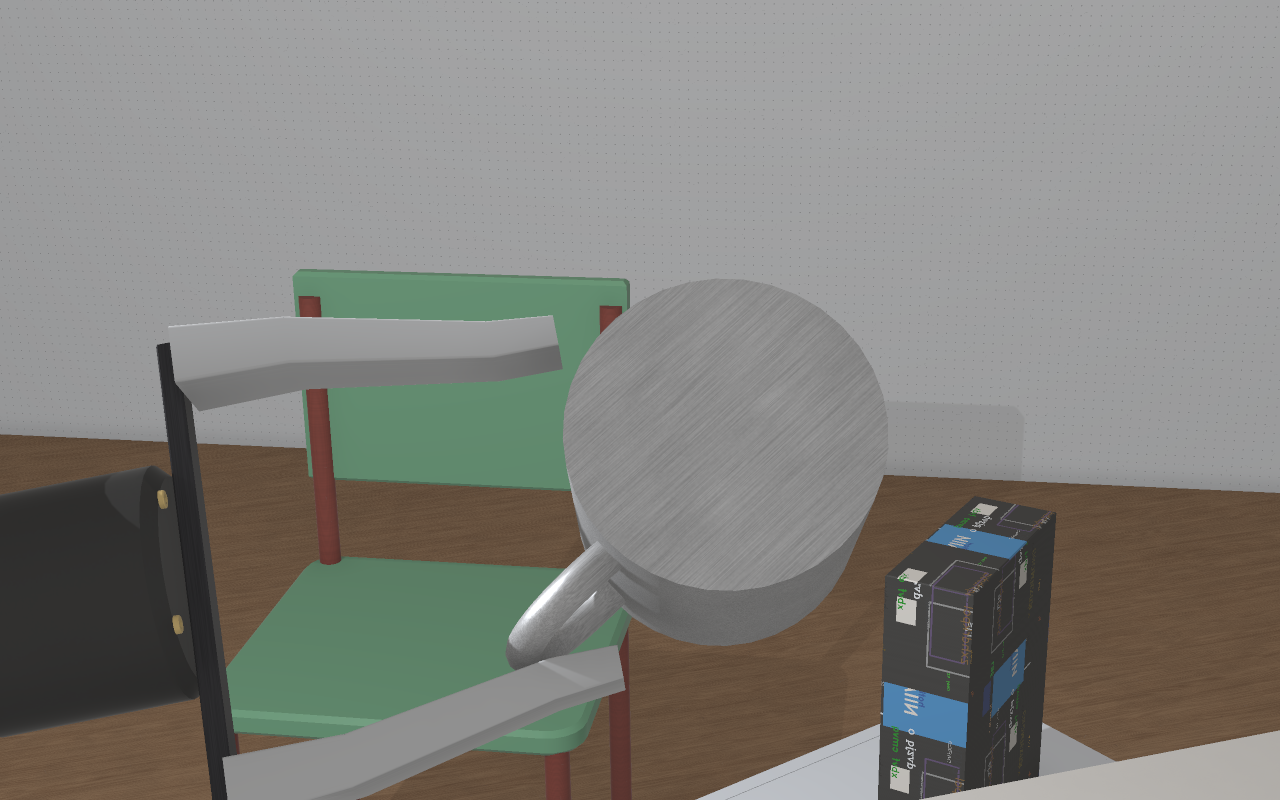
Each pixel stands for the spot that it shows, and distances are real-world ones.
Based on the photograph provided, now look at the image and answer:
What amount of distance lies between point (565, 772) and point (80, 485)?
1.54 meters

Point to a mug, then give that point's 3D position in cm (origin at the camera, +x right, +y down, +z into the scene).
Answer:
[712,469], at (1.8, 1.8, 46.1)

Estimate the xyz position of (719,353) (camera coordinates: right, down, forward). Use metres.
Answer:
(0.021, -0.012, 0.471)

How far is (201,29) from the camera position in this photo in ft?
12.35

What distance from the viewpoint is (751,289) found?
1.561ft

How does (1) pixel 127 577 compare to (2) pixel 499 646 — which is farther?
(2) pixel 499 646

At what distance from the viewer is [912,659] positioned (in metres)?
1.27

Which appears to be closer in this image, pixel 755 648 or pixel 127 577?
pixel 127 577

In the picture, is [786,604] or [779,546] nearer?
[779,546]

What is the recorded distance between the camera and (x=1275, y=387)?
365.3cm

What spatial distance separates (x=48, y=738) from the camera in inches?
112.77

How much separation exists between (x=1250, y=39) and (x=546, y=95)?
1.37 metres

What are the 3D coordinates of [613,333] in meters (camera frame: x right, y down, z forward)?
(-0.007, -0.017, 0.473)

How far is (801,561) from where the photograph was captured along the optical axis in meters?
0.45

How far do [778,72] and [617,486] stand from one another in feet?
10.58

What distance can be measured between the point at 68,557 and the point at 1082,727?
2.57 metres

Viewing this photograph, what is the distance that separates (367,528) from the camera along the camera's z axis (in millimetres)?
3624

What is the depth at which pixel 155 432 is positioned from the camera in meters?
4.10
